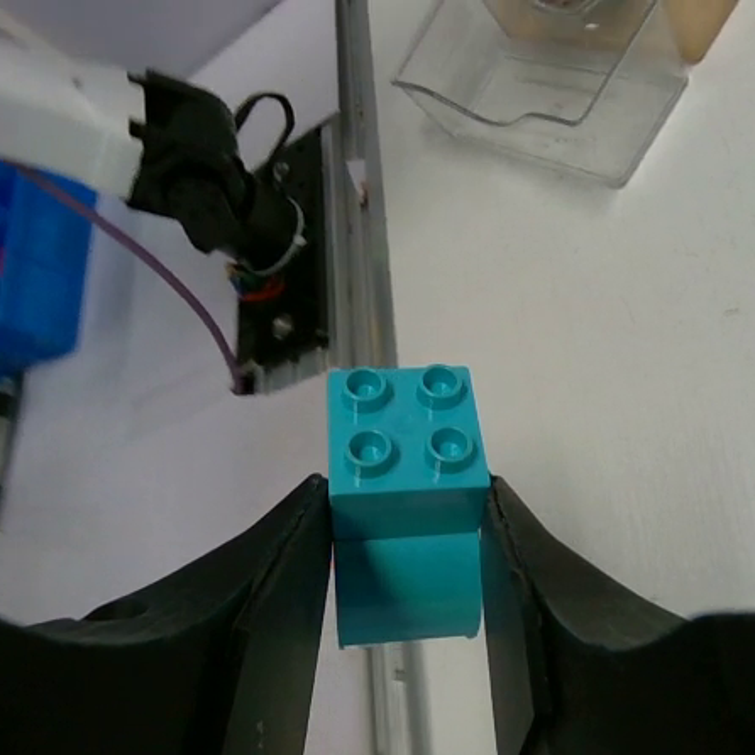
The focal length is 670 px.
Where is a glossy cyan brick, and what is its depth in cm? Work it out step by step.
Pixel: (403, 446)
Opposite edges: (404, 367), (416, 640)
Span in the image = sqrt((416 - 404)^2 + (640 - 367)^2) = 273 px
True span ≈ 6.0 cm
Distance from the camera = focal length * true span / span in the image = 670 * 6.0 / 273 = 14.7 cm
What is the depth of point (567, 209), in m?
0.400
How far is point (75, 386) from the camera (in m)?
0.698
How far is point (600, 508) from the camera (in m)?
0.337
